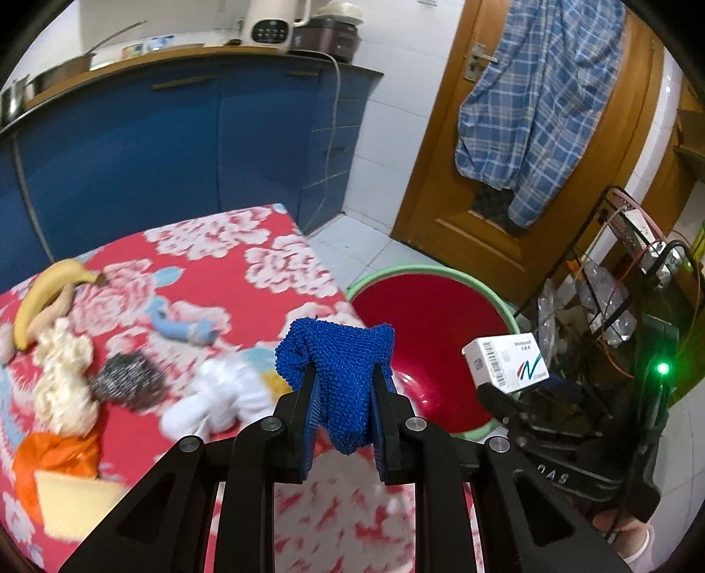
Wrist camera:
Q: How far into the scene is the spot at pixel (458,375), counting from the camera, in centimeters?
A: 42 cm
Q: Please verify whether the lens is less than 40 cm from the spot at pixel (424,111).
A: No
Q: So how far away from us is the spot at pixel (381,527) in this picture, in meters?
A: 0.14 m
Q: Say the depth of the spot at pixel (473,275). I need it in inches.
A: 48 in
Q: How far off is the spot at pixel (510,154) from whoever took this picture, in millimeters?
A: 754 mm
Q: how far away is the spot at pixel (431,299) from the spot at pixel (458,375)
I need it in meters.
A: 0.15 m
